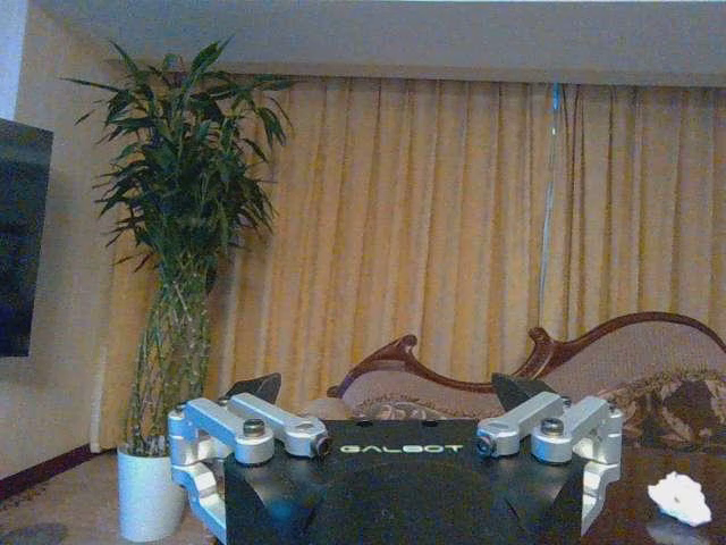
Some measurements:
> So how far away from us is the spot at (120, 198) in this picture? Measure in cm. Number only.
190.2
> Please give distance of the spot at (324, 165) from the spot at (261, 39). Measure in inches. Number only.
28.4
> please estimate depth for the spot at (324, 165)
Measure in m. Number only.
2.608
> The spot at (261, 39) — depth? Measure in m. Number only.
2.211
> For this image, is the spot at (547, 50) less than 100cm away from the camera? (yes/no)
no
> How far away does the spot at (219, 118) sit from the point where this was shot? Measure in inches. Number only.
82.6
